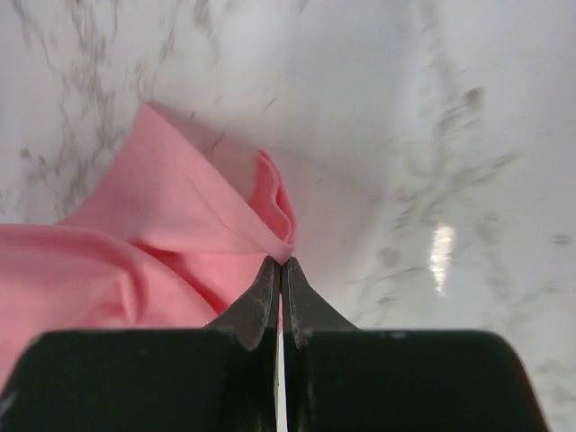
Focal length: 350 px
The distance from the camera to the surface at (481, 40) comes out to 0.20 metres.
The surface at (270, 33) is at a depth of 0.23 metres.
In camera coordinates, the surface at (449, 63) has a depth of 0.20 metres.
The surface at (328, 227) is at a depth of 0.24 metres.
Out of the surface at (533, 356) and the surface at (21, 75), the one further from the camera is the surface at (21, 75).
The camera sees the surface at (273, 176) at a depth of 0.24 metres.
